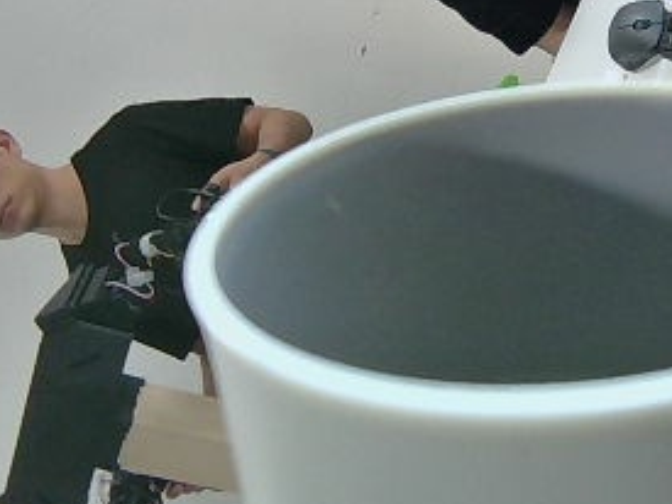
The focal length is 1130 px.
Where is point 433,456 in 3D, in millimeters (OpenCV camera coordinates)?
(7, 15, 87)

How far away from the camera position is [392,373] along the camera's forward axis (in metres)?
0.142

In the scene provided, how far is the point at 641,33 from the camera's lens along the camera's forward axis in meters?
1.095

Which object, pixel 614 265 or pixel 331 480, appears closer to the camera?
pixel 331 480

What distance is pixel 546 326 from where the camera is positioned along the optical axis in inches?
5.71

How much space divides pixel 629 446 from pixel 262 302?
50mm

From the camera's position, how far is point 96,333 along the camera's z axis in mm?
1667

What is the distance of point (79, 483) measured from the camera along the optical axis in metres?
1.820

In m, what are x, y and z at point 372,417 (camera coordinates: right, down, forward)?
(0.003, 0.012, 0.088)

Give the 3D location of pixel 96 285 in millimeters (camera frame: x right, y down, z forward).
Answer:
(-330, 43, 1662)

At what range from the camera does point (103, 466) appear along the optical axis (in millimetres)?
1805

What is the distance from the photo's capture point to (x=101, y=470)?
1.811m

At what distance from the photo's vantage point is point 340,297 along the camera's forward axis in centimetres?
13.4

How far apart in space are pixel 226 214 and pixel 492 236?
1.47 inches

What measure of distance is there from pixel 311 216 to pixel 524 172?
0.089ft

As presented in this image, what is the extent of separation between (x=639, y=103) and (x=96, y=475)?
176.7 centimetres

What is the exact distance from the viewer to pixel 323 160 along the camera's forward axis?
5.09 inches

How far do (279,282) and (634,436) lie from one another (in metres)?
0.052
